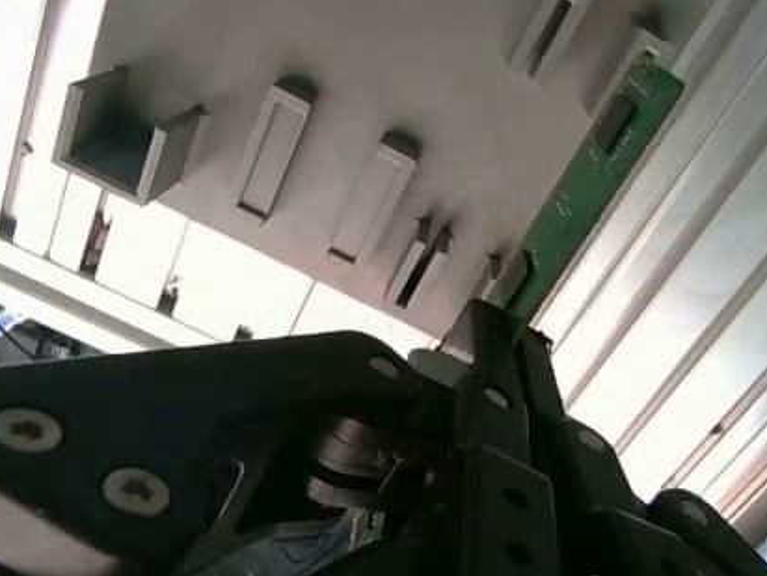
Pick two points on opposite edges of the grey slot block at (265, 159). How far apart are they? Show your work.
True span ≈ 5.5 cm
Endpoints: (246, 211), (292, 91)
Span in the image = √((292 − 246)² + (211 − 91)²) = 129 px
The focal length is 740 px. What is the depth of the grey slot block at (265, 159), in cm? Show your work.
Depth = focal length × true span / span in the image = 740 × 5.5 / 129 = 31.6 cm
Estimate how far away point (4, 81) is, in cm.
31.1
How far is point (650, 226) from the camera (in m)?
0.330
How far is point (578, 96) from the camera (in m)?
0.298
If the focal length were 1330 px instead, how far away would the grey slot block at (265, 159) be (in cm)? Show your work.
Depth = focal length × true span / span in the image = 1330 × 5.5 / 129 = 56.7 cm
